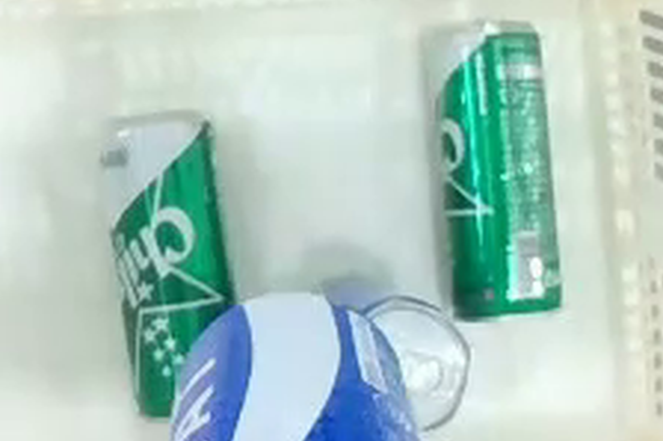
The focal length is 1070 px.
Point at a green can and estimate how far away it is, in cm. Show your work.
Pixel: (483, 63)
Edges: (442, 174), (548, 165)
Apparent size = √((548 - 442)² + (174 - 165)²) = 106 px
Real size ≈ 4.6 cm
Depth = focal length · real size / apparent size = 1070 · 4.6 / 106 = 46.4 cm
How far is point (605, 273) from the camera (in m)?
0.472
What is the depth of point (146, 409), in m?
0.457
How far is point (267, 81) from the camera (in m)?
0.499
